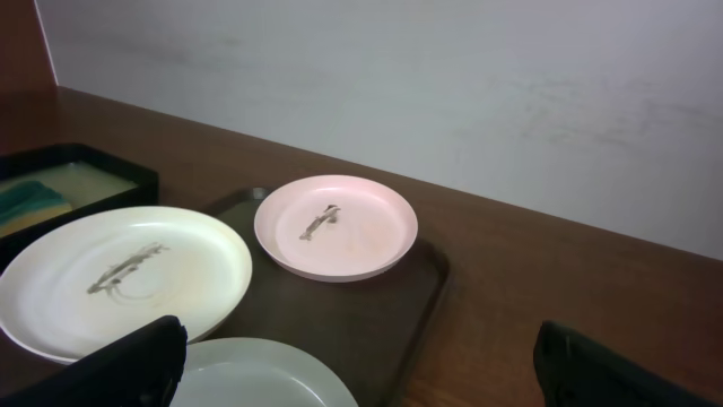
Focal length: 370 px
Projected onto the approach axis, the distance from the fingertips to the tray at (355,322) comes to 7.3 inches.
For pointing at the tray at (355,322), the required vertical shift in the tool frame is down.
